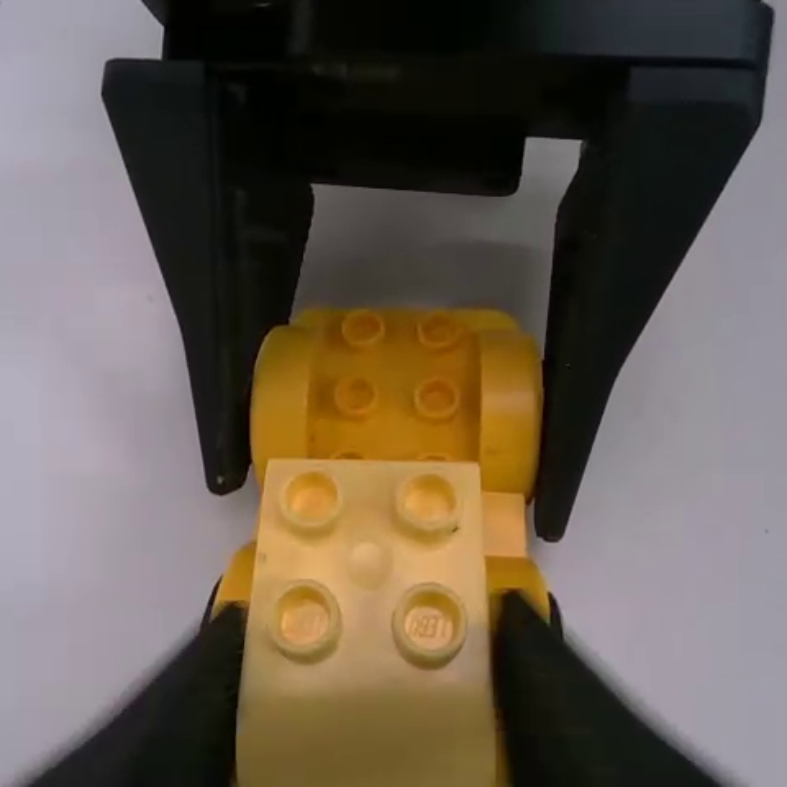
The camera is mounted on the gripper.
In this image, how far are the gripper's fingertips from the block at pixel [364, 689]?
11 mm from the fingertips.
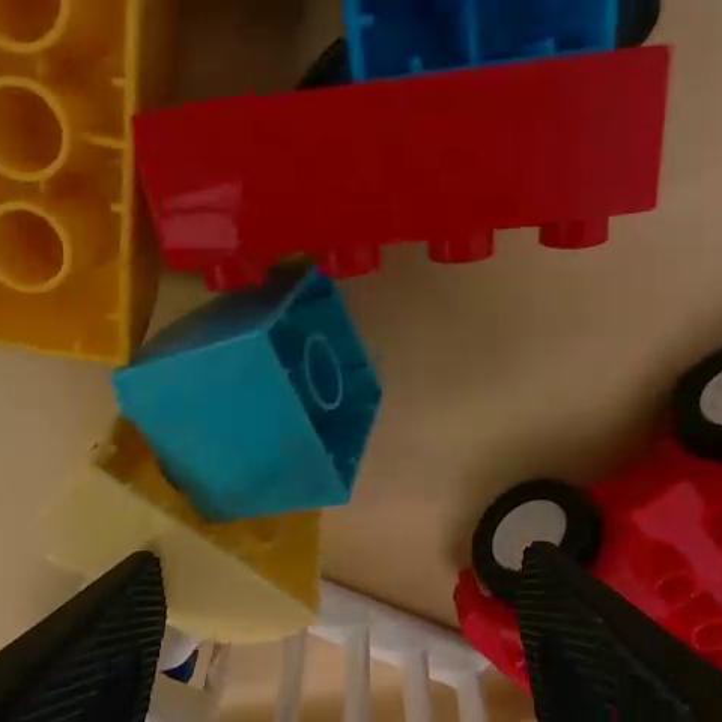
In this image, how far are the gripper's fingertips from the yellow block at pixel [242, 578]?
17 mm from the fingertips.
